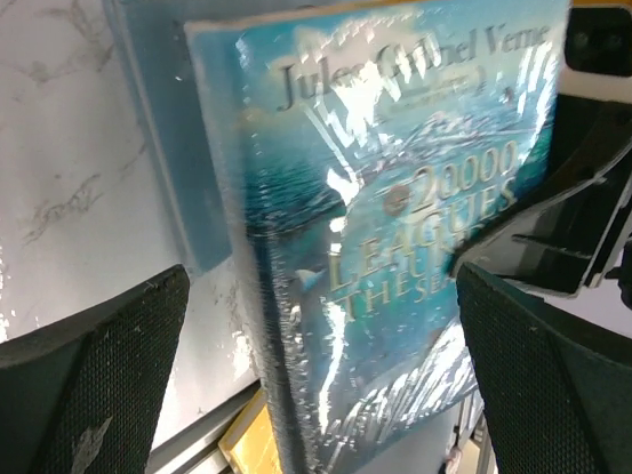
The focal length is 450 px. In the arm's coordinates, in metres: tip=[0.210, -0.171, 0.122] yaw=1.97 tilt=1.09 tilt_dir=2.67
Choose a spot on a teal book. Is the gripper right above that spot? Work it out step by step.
Teal book: at (375, 129)
Spot straight below the gripper: (297, 258)
Error right in the image ≈ 0.026 m
Error up in the image ≈ 0.042 m
Image right, in the arm's axes = (cos(yaw), sin(yaw)) = (cos(1.97), sin(1.97)) = (-0.389, 0.921)
Image up, in the arm's axes = (-sin(yaw), cos(yaw)) = (-0.921, -0.389)
Move = error right × image right + error up × image up = 0.026 × (-0.389, 0.921) + 0.042 × (-0.921, -0.389) = (-0.049, 0.008) m
Goal = tip + move = (0.210, -0.171) + (-0.049, 0.008) = (0.161, -0.163) m
Distance to move = √((-0.049)² + 0.008²) = 0.050 m
Lined up (within 0.02 m)? 0.050 ≥ 0.02, so no
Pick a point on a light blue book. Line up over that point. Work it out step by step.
Light blue book: at (149, 9)
Spot straight below the gripper: (297, 258)
Error right in the image ≈ 0.018 m, after correcting for the viewing angle (in raw pixels, the point is left of the landing spot)
Error up in the image ≈ 0.090 m
Image right, in the arm's axes = (cos(yaw), sin(yaw)) = (cos(1.97), sin(1.97)) = (-0.389, 0.921)
Image up, in the arm's axes = (-sin(yaw), cos(yaw)) = (-0.921, -0.389)
Move = error right × image right + error up × image up = 0.018 × (-0.389, 0.921) + 0.090 × (-0.921, -0.389) = (-0.090, -0.018) m
Goal = tip + move = (0.210, -0.171) + (-0.090, -0.018) = (0.120, -0.189) m
Distance to move = √((-0.090)² + (-0.018)²) = 0.092 m
Lined up to begin with (within 0.02 m)? 0.092 ≥ 0.02, so no
